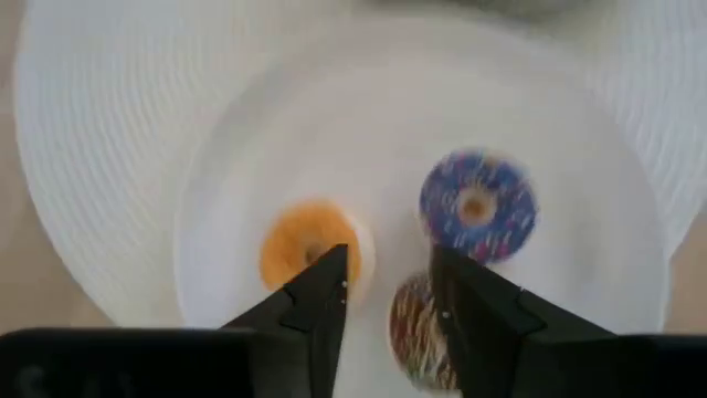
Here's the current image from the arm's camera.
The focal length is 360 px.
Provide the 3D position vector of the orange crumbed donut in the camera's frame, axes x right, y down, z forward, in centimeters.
(-1.8, 1.0, 13.8)
